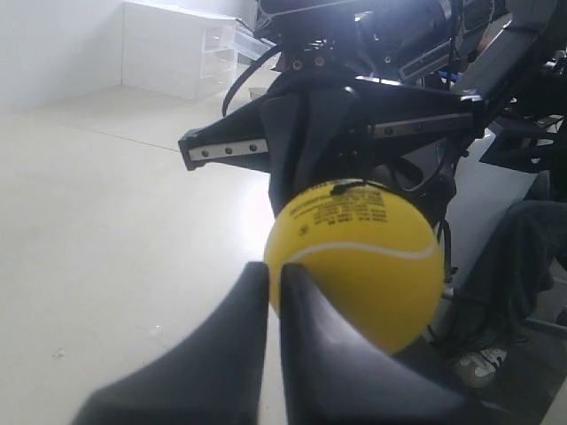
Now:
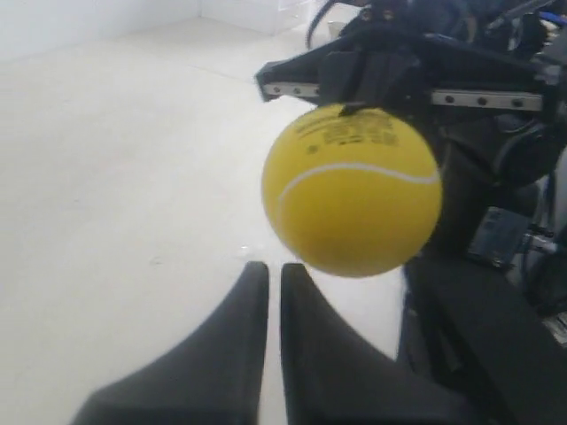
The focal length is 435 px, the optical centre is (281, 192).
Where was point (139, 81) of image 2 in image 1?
[53, 153]
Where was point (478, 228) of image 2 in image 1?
hidden
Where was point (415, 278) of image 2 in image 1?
hidden
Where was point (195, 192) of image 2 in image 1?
[108, 269]
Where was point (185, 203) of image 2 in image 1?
[96, 282]
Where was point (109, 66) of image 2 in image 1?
[20, 139]
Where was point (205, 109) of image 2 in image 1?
[123, 179]
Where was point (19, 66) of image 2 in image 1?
out of view
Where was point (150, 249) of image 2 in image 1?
[53, 338]
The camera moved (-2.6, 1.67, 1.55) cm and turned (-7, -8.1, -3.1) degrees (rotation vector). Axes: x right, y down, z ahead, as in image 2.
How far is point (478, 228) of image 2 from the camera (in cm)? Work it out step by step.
In image 1: hidden, so can't triangulate
Estimated depth ≈ 44.2 cm
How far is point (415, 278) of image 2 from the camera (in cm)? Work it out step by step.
In image 1: hidden, so can't triangulate
Estimated depth ≈ 44.2 cm
